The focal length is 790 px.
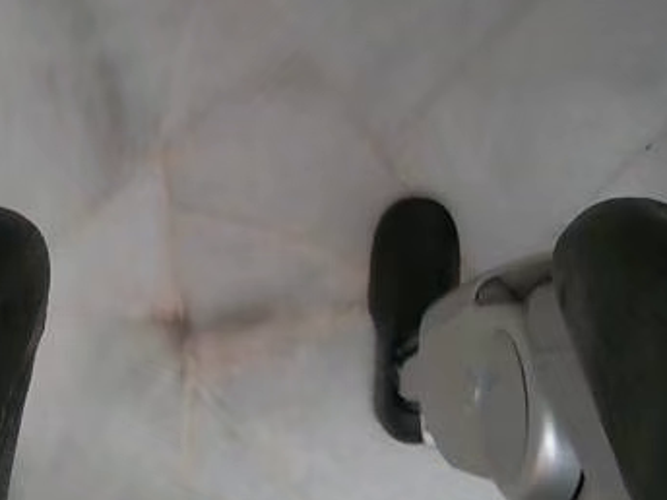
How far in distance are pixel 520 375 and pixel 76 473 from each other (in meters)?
0.450

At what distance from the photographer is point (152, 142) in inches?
22.99

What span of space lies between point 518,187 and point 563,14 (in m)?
0.129

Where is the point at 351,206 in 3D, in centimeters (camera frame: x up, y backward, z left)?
(3.3, -59.6, -1.3)

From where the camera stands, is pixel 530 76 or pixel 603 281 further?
pixel 530 76

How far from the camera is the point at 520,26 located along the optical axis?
584 mm

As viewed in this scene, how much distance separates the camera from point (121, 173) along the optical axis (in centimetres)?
58.6

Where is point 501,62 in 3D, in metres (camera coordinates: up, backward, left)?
(0.137, -0.587, -0.122)

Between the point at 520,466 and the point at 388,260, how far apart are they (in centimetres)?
32.3

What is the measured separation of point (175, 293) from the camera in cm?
59.9

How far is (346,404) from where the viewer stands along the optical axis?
613 mm

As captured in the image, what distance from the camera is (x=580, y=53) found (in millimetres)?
589

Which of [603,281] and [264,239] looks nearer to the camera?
[603,281]

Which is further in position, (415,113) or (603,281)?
(415,113)

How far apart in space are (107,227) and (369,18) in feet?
0.825

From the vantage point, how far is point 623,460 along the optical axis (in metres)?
0.092

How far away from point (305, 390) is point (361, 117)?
21.1cm

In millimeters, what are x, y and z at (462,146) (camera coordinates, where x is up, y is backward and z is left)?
(77, -594, -94)

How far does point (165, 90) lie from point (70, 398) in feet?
0.822

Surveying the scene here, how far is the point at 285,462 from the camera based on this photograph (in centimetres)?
61.7

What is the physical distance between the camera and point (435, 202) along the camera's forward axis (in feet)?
1.946
